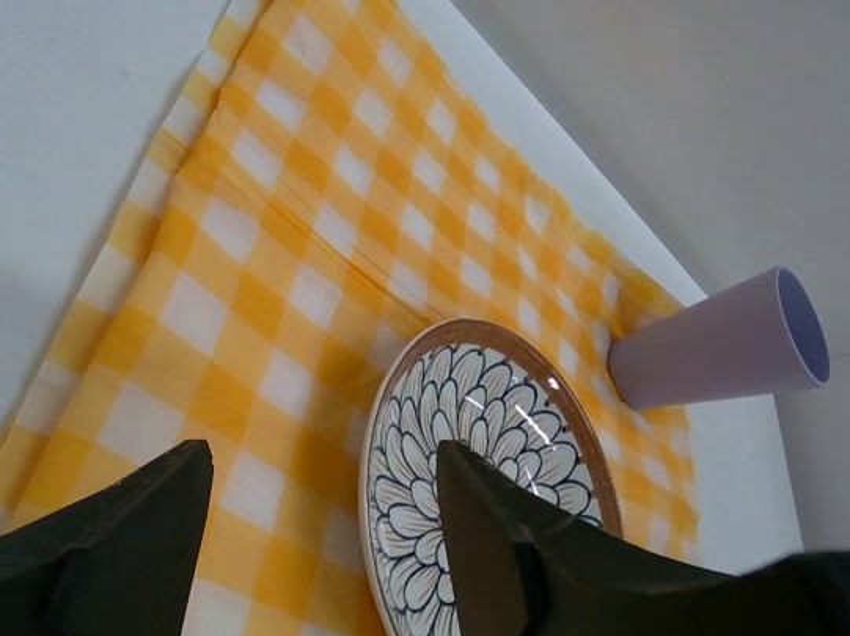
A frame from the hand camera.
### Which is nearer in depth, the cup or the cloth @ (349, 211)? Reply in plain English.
Looking at the cup and the cloth @ (349, 211), the camera sits closer to the cloth.

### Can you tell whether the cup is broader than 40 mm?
Yep.

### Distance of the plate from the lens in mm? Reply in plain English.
The estimated depth of the plate from the camera is 337 mm.

